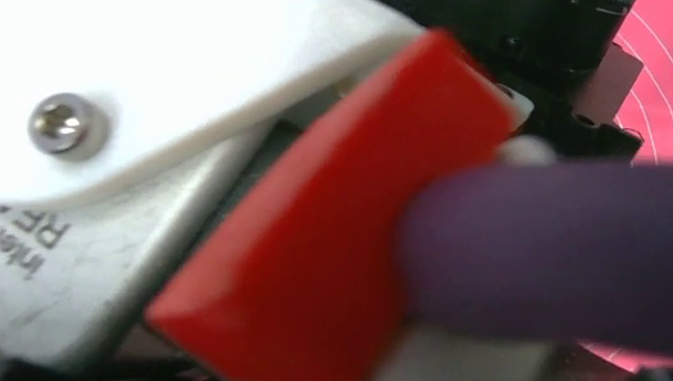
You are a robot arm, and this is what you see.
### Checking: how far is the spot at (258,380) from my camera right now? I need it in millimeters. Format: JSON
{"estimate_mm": 43}

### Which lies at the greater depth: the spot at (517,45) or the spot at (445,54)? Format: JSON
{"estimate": "spot at (517,45)"}

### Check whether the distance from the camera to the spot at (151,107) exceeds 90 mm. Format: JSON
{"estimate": false}

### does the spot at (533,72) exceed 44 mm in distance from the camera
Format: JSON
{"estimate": true}

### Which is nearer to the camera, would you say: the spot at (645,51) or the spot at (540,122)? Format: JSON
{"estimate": "spot at (540,122)"}

